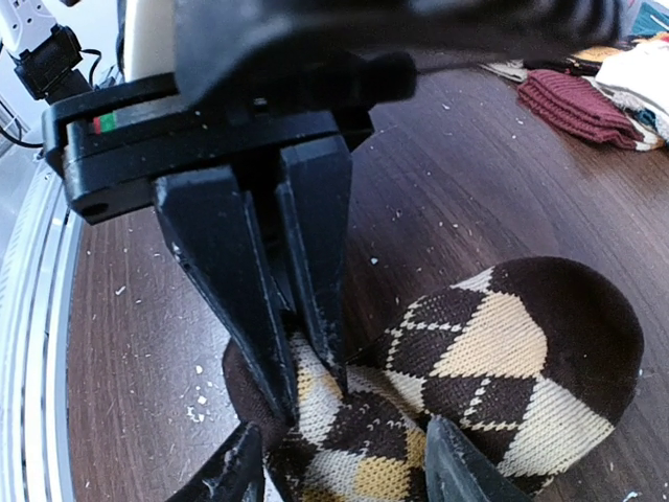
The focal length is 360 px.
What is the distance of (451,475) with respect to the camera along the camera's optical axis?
0.071 m

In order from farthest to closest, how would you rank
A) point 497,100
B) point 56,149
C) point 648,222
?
1. point 497,100
2. point 648,222
3. point 56,149

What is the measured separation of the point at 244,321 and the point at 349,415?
0.040 metres

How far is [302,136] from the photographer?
3.39 inches

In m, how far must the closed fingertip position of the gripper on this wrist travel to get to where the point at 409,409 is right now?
0.023

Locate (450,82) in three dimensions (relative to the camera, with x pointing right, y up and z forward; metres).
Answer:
(0.076, 0.115, 0.219)

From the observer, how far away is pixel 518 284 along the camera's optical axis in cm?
11.0

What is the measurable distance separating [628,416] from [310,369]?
12.0cm

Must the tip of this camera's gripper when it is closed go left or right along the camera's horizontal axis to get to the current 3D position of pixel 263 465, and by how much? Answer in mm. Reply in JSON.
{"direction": "left", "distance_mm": 24}

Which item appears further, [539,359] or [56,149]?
[539,359]

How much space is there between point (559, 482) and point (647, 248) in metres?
0.111

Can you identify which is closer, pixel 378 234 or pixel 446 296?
pixel 446 296

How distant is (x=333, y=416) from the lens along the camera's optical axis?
0.091m

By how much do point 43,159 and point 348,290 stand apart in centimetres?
48.6

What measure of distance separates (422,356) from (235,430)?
0.195 feet

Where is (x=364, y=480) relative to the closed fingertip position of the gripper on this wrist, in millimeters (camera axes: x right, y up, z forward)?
(5, -7, -11)

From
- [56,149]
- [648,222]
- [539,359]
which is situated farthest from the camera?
[648,222]

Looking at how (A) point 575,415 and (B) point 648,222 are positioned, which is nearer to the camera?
(A) point 575,415

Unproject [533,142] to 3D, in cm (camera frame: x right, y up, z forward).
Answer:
(10.9, 5.9, 17.3)

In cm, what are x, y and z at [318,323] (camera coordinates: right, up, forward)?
(-0.6, -2.0, 9.5)

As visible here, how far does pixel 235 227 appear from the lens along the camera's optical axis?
79 mm

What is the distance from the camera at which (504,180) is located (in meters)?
0.164

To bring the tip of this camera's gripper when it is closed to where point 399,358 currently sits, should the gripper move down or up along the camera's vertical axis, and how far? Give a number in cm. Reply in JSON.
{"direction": "up", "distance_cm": 2.0}

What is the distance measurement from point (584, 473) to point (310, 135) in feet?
0.473

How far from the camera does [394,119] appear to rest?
209mm

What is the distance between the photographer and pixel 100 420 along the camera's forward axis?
0.143 meters

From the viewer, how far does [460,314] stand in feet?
0.346
